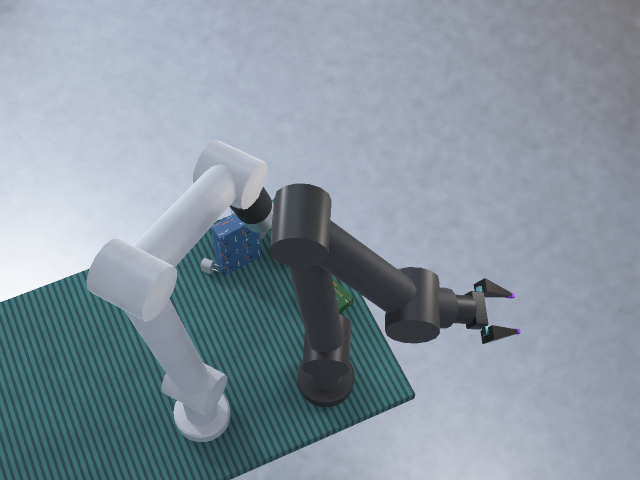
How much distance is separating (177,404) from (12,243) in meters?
1.412

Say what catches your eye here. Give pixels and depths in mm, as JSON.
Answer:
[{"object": "box", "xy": [234, 244], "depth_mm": 2156}]

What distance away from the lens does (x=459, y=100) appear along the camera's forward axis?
354.3cm

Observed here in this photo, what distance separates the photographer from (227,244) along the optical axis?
213.8cm

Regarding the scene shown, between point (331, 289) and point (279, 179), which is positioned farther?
point (279, 179)

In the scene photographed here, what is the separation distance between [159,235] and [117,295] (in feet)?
0.404

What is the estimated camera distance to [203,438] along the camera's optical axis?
6.623 feet

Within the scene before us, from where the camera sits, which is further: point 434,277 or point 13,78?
point 13,78

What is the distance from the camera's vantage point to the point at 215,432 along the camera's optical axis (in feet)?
6.622

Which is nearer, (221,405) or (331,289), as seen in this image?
(331,289)

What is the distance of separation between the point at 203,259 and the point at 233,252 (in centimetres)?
8.4

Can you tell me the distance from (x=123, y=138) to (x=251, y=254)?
1.375 m

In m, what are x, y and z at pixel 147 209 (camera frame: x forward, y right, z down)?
(3.292, -0.580, -0.103)

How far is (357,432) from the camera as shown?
9.517 ft

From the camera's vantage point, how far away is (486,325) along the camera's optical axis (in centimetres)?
173.3

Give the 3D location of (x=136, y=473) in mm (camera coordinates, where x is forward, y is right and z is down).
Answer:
(2006, -376, 478)

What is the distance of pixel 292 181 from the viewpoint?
11.009 ft

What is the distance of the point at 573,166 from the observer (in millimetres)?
3400
